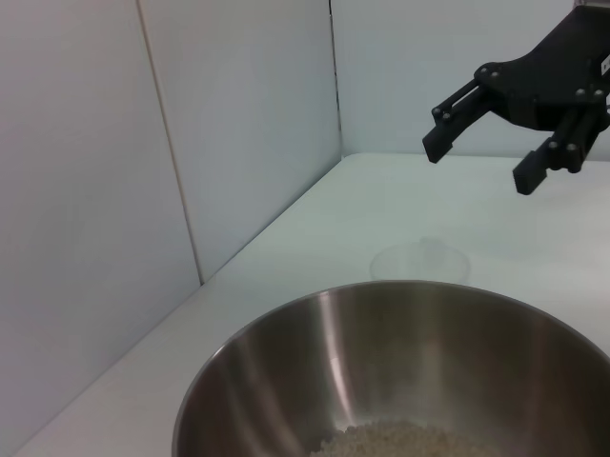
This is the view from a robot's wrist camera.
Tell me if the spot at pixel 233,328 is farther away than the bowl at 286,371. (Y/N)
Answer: Y
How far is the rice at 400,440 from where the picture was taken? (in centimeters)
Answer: 37.1 cm
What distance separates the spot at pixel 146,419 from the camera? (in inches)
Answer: 16.7 in
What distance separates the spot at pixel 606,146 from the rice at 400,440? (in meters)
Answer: 0.545 m
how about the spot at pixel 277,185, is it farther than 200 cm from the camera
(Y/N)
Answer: N
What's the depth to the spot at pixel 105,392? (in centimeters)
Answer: 45.5 cm
